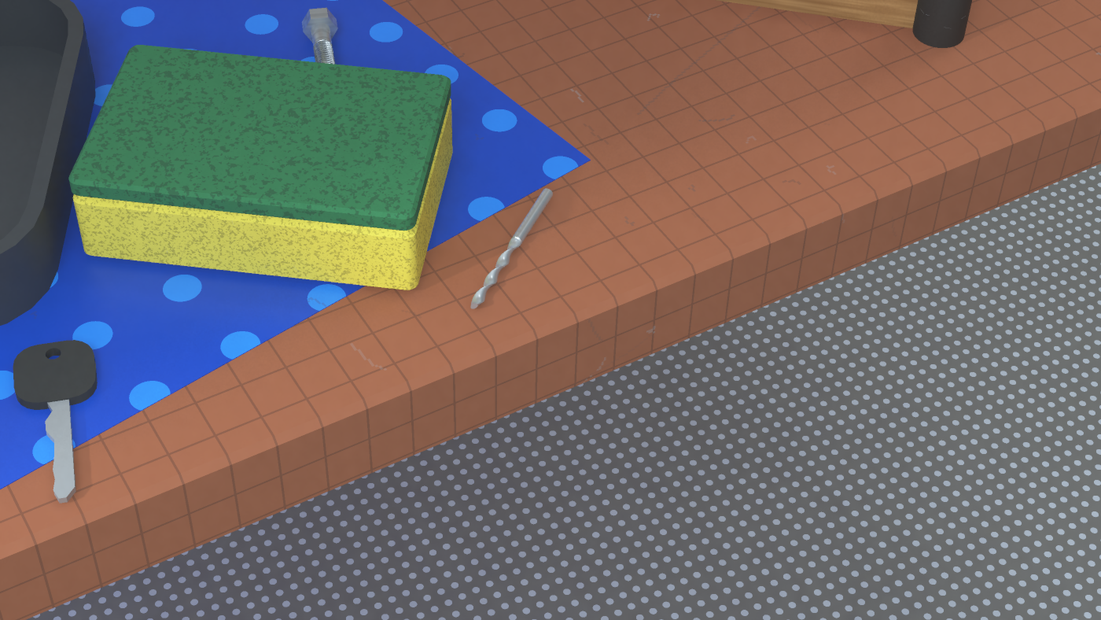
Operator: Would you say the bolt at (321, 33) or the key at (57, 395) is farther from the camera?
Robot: bolt
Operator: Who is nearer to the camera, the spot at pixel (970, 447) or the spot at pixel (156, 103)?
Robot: spot at pixel (156, 103)
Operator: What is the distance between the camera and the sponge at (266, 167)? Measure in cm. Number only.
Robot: 51
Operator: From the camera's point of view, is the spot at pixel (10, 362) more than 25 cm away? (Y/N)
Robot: Y
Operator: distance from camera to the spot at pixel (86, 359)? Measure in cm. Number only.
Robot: 49
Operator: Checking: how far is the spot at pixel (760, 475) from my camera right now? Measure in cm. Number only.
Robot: 137
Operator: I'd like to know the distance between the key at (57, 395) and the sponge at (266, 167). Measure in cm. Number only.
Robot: 8
